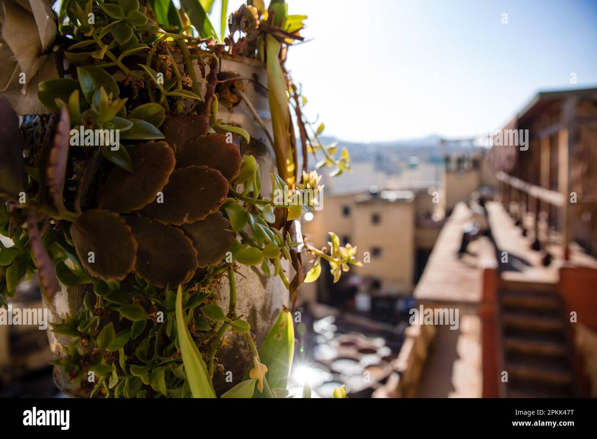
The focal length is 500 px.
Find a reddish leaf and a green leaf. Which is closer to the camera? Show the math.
Reddish leaf: pixel (59, 159), depth ~ 32.6 cm
Green leaf: pixel (191, 356), depth ~ 38.8 cm
Depths: 32.6 < 38.8
Closer: reddish leaf
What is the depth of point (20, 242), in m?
0.423
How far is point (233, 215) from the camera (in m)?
0.419
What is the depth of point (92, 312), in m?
0.413
